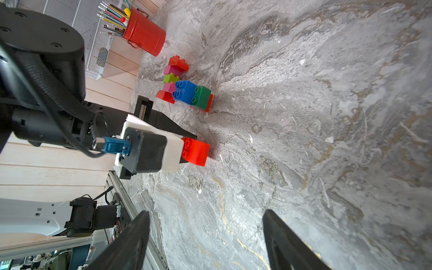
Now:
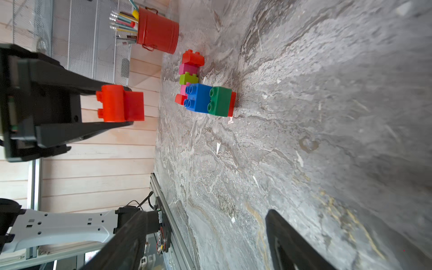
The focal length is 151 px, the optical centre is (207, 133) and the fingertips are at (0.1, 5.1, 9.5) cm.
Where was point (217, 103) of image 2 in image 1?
[200, 98]
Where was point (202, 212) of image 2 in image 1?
[171, 193]
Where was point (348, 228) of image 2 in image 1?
[272, 174]
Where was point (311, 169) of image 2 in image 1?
[256, 144]
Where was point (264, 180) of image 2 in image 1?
[227, 156]
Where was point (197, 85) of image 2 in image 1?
[186, 82]
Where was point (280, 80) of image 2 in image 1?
[244, 89]
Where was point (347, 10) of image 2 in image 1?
[281, 55]
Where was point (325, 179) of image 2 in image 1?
[263, 148]
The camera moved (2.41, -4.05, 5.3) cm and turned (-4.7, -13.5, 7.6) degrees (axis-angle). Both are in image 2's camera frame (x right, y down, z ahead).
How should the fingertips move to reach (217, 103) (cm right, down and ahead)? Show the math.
In image 1: (200, 98)
Lens distortion: small
Without the rotation = (200, 98) rotated by (4.7, 13.5, -7.6) degrees = (230, 83)
Shift in y = 83 - 103 = -20 px
Pixels from centre = 83 - 133 = -50 px
Depth = (focal length * move down - pixels from centre * move ahead) / shift = (151 * (-4.05) - (-50) * 5.3) / (-20) = (-611.55 - (-265)) / (-20) = -346.55 / (-20) = 17.3 cm
Right of the camera ~ 1.2 cm
Down from the camera ~ -3.2 cm
Offset = (right, down, depth) - fingertips = (1.2, -3.2, 17.3) - (0.1, 5.1, 9.5) = (1.1, -8.3, 7.8) cm
Between the fingers? no
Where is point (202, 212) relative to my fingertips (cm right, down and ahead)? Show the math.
In image 1: (171, 193)
Lens distortion: small
Without the rotation = (171, 193) rotated by (4.7, 13.5, -7.6) degrees = (215, 180)
Shift in y = 180 - 212 = -32 px
Pixels from centre = 180 - 133 = 47 px
Depth = (focal length * move down - pixels from centre * move ahead) / shift = (151 * (-4.05) - 47 * 5.3) / (-32) = (-611.55 - 249.1) / (-32) = -860.65 / (-32) = 26.9 cm
Right of the camera ~ -0.9 cm
Down from the camera ~ 13.2 cm
Offset = (right, down, depth) - fingertips = (-0.9, 13.2, 26.9) - (0.1, 5.1, 9.5) = (-1.0, 8.1, 17.4) cm
Between the fingers? no
